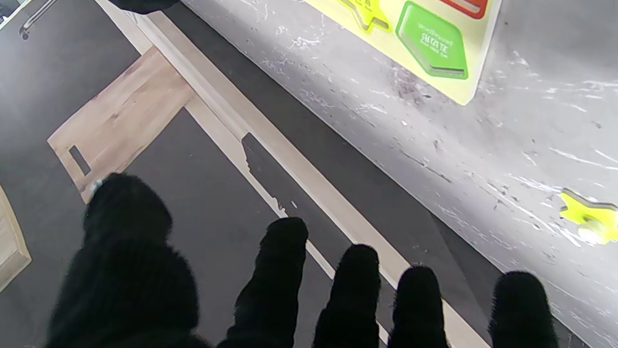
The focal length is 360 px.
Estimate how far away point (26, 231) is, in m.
0.598
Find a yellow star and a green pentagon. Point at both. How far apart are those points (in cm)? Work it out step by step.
Yellow star: pixel (596, 212), depth ≈ 18.7 cm
Green pentagon: pixel (432, 40), depth ≈ 18.1 cm
Gap across the image ≈ 12.6 cm
Depth gap = 18.7 − 18.1 = 0.6 cm
Total distance = √(gap across the image² + depth gap²) = √(12.6² + 0.6²) = 12.6 cm
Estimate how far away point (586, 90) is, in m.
0.137
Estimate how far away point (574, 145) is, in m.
0.164
